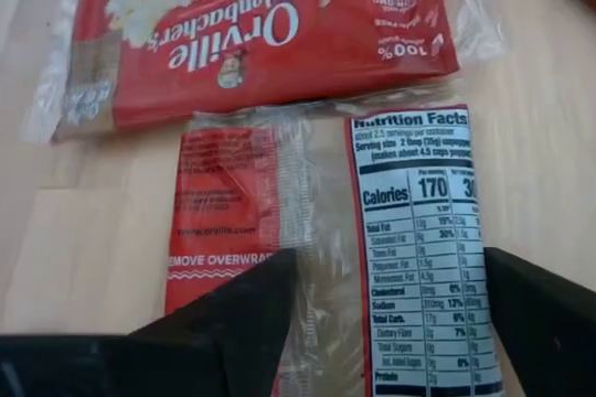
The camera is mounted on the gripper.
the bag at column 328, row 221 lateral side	left
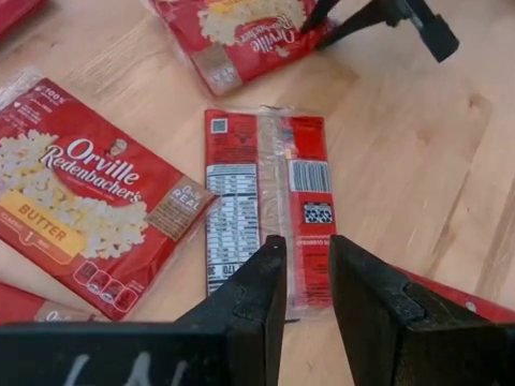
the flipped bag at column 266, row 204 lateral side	left
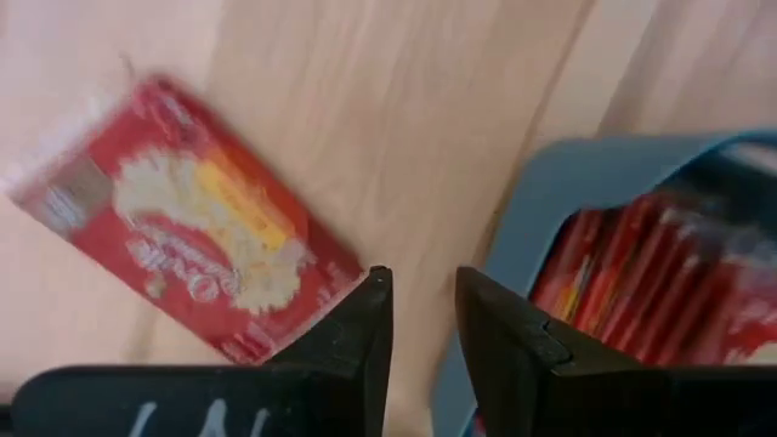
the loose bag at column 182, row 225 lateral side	left
